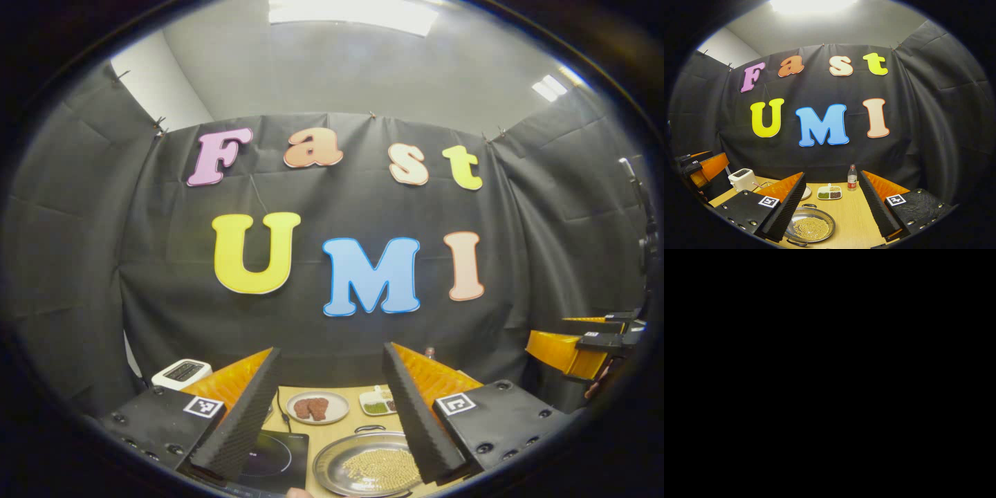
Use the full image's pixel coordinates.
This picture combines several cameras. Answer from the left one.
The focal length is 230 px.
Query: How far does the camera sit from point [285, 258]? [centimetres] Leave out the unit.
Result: 78.7
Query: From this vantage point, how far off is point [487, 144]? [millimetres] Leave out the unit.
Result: 856
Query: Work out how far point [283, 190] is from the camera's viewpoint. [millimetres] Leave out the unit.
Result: 841
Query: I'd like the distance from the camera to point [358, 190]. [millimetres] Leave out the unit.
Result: 848
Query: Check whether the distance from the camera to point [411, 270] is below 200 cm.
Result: Yep.
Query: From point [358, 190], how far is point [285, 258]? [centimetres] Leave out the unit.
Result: 40.8
